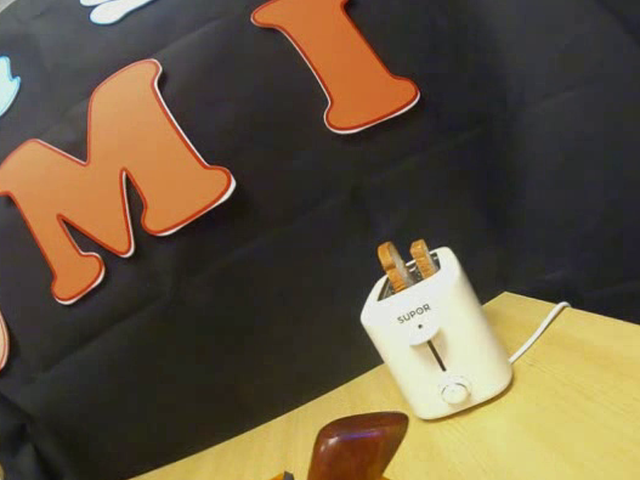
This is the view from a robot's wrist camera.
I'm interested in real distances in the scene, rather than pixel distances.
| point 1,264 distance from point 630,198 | 106.8 cm |
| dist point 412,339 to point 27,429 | 81.8 cm |
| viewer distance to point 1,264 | 52.8 cm |
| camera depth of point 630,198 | 48.0 cm |
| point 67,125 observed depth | 52.0 cm |
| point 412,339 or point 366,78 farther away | point 366,78 |
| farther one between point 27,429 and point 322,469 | point 27,429 |
